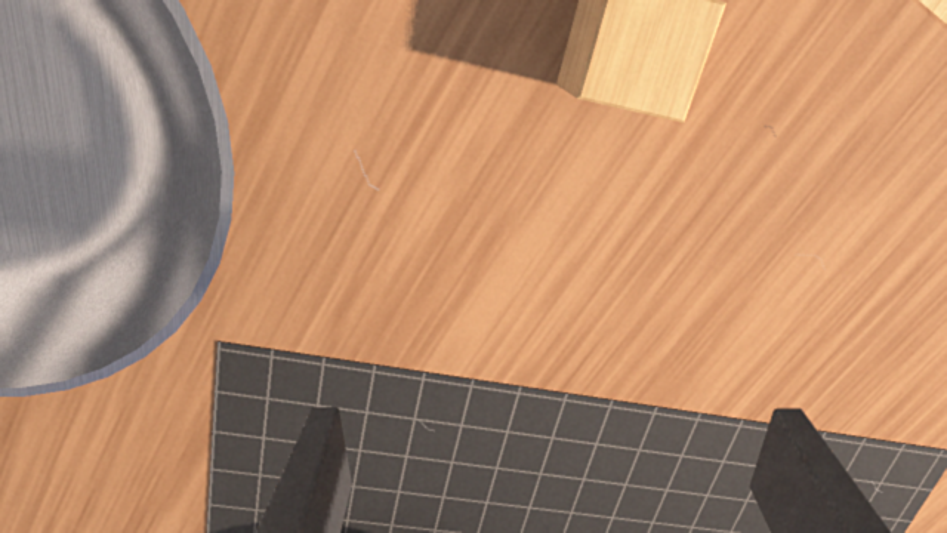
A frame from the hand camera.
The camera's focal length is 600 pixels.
[request] For alignment with the block at 639,54, would you move the gripper left or right?
[reply] right
[request] Measure how far point 400,409 is from the gripper's fingertips. Use metres. Roughly is fine.
[reply] 0.11
[request] Lateral offset direction of point 758,323 relative to the TCP: left or right?
[reply] right
[request] vertical distance from gripper axis to the block at 639,54 (tool frame) in metres? Roughly is fine. Positive means up.
[reply] +0.06
[request] Given the gripper's current pointing direction, how far ahead of the fingertips is the block at 639,54 in metres? Roughly is fine.
[reply] 0.07
[request] How far forward must the end effector still travel before its fingertips come level with point 758,323 in metres? Roughly is fine.
[reply] 0.09
